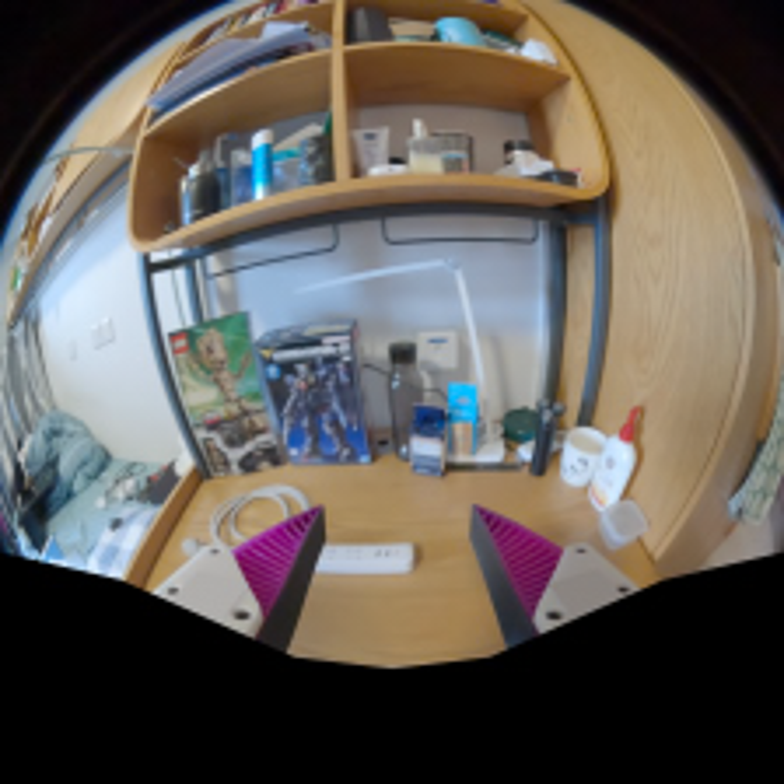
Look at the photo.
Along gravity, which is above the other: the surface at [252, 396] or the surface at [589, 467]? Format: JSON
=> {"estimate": "surface at [252, 396]"}
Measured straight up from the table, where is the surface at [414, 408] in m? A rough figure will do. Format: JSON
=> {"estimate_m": 0.14}
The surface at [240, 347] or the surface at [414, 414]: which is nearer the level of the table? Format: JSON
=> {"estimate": "surface at [414, 414]"}
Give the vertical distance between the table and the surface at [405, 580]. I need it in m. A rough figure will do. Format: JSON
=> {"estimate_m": 0.00}
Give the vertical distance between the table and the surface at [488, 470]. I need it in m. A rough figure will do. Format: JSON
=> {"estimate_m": 0.00}
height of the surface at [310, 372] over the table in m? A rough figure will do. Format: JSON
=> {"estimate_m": 0.23}
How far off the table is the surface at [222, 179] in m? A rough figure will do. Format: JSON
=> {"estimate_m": 0.63}
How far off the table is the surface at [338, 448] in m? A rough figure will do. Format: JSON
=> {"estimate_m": 0.05}
